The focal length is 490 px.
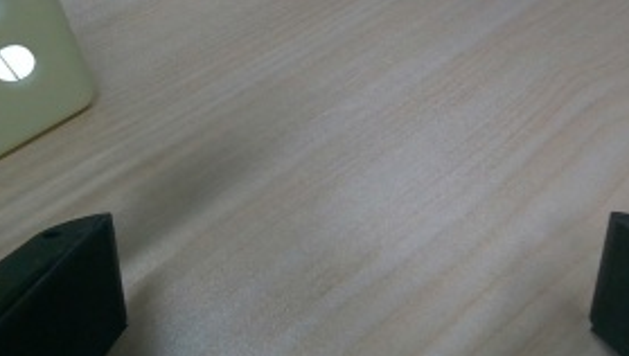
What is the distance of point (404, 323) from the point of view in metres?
0.095

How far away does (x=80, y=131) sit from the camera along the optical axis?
0.122 m

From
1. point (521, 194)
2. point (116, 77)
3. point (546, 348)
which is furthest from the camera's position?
point (116, 77)

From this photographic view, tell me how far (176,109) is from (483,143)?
0.078 m

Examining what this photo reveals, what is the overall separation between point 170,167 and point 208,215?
1.7 cm

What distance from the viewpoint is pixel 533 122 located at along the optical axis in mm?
125

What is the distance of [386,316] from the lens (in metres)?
0.096

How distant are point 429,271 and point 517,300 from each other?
0.060ft

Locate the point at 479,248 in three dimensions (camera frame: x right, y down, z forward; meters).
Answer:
(0.035, 0.015, 0.104)

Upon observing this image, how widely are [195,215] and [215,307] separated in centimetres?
2.2

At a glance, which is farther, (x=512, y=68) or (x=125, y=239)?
(x=512, y=68)

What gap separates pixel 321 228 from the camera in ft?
0.351

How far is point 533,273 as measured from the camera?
101 millimetres

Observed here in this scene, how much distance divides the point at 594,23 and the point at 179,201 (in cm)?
13.2

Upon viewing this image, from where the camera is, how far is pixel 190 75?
5.28 inches

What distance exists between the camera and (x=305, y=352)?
9.2 cm

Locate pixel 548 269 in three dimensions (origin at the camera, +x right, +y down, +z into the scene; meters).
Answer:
(0.049, 0.019, 0.102)

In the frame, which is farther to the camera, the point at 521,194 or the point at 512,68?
the point at 512,68

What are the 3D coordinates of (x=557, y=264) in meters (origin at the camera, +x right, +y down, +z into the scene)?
(0.052, 0.018, 0.102)

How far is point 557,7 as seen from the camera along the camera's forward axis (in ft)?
0.500

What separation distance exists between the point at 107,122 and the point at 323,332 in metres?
0.076

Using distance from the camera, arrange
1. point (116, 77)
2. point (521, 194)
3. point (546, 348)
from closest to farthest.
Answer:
point (546, 348)
point (521, 194)
point (116, 77)
